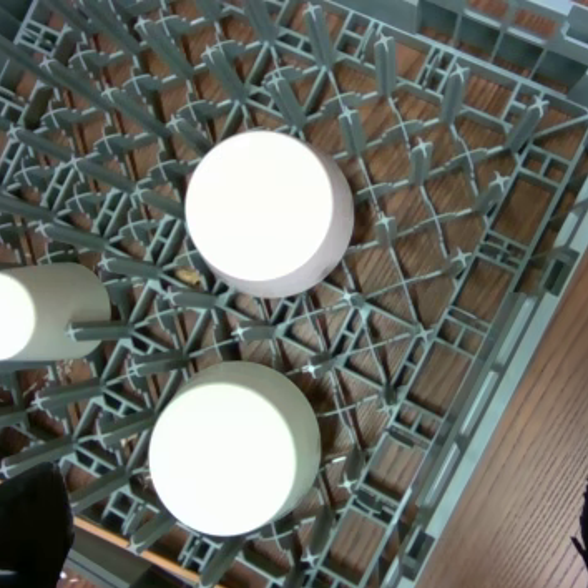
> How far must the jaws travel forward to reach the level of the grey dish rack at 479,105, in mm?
372 millimetres
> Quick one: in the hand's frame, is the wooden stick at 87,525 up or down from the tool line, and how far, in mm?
down: 263 millimetres
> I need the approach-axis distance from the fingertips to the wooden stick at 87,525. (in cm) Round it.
23 centimetres
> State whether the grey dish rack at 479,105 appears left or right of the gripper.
right
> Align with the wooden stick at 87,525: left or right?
left
